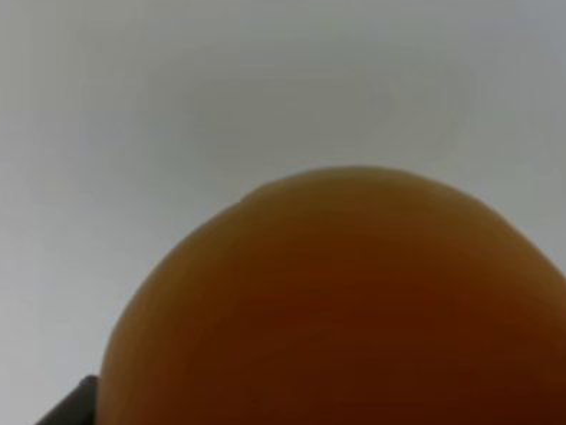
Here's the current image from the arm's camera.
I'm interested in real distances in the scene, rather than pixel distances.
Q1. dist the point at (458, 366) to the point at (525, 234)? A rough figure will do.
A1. 10cm.

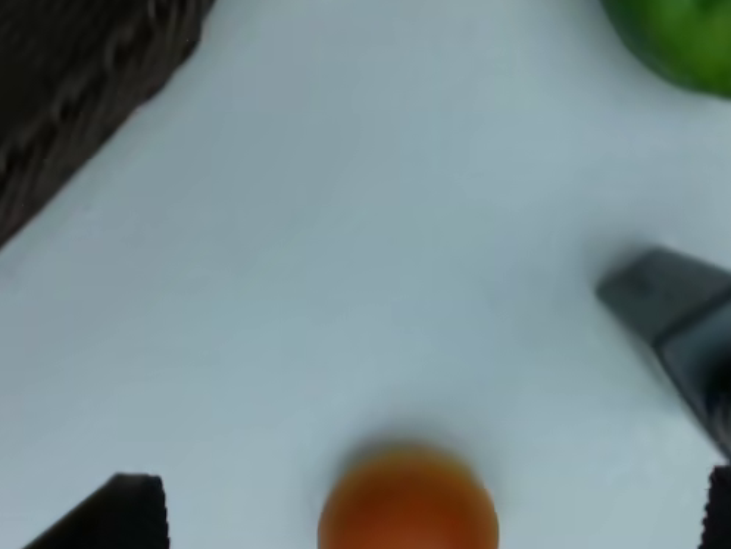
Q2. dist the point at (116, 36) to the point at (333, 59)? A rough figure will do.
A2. 9cm.

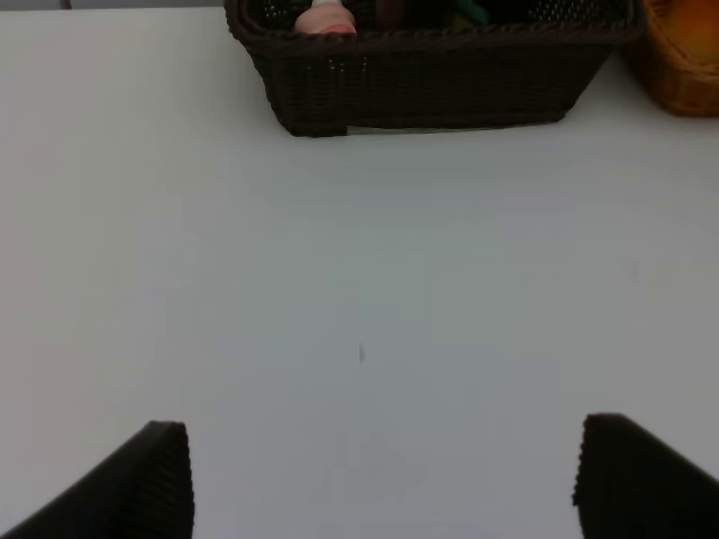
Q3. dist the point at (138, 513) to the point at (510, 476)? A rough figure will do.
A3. 33cm.

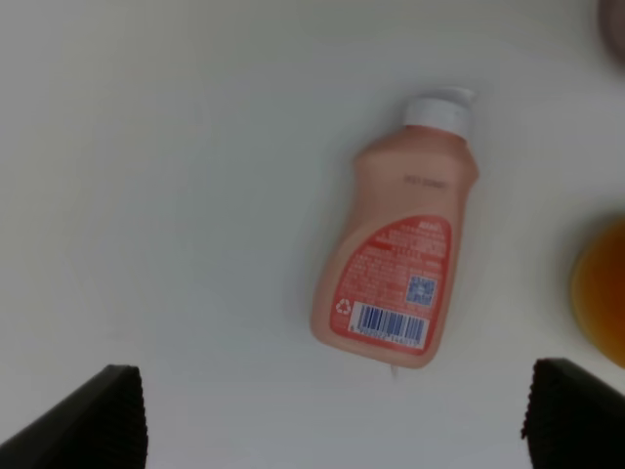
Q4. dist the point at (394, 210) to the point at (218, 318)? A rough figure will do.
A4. 9cm.

